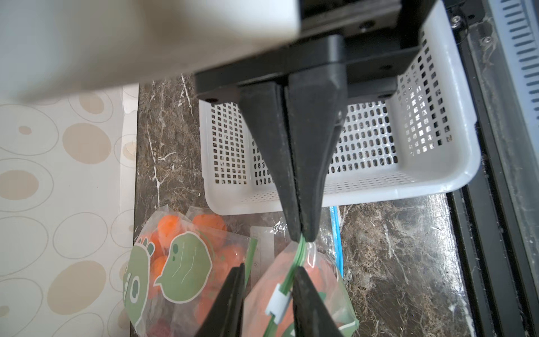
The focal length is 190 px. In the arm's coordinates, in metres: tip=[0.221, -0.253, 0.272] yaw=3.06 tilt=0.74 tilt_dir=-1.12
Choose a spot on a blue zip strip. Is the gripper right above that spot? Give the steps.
Blue zip strip: at (335, 236)
Spot straight below the gripper: (330, 219)
Gap right in the image ≈ 0.007 m
Gap up in the image ≈ -0.027 m
Image right, in the arm's axes = (cos(yaw), sin(yaw)) = (cos(3.06), sin(3.06)) = (-0.997, 0.082)
Image up, in the arm's axes = (-sin(yaw), cos(yaw)) = (-0.082, -0.997)
Move = gap right × image right + gap up × image up = 0.007 × (-0.997, 0.082) + (-0.027) × (-0.082, -0.997) = (-0.005, 0.027) m
New position = tip + move = (0.221, -0.253) + (-0.005, 0.027) = (0.216, -0.226) m
Length of the move = √((-0.005)² + 0.027²) = 0.027 m
Lined up (within 0.02 m)? 0.027 ≥ 0.02, so no
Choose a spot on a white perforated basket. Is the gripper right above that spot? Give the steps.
White perforated basket: at (407, 151)
Spot straight below the gripper: (330, 219)
Gap right in the image ≈ 0.117 m
Gap up in the image ≈ 0.099 m
Image right, in the arm's axes = (cos(yaw), sin(yaw)) = (cos(3.06), sin(3.06)) = (-0.997, 0.082)
Image up, in the arm's axes = (-sin(yaw), cos(yaw)) = (-0.082, -0.997)
Move = gap right × image right + gap up × image up = 0.117 × (-0.997, 0.082) + 0.099 × (-0.082, -0.997) = (-0.125, -0.089) m
New position = tip + move = (0.221, -0.253) + (-0.125, -0.089) = (0.096, -0.342) m
Length of the move = √((-0.125)² + (-0.089)²) = 0.153 m
Lined up (within 0.02 m)? 0.153 ≥ 0.02, so no
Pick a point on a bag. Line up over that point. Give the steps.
Bag: at (184, 256)
Spot straight below the gripper: (330, 219)
Gap right in the image ≈ -0.248 m
Gap up in the image ≈ -0.062 m
Image right, in the arm's axes = (cos(yaw), sin(yaw)) = (cos(3.06), sin(3.06)) = (-0.997, 0.082)
Image up, in the arm's axes = (-sin(yaw), cos(yaw)) = (-0.082, -0.997)
Move = gap right × image right + gap up × image up = -0.248 × (-0.997, 0.082) + (-0.062) × (-0.082, -0.997) = (0.252, 0.041) m
New position = tip + move = (0.221, -0.253) + (0.252, 0.041) = (0.473, -0.212) m
Length of the move = √(0.252² + 0.041²) = 0.255 m
Lined up already (within 0.02 m)? 0.255 ≥ 0.02, so no
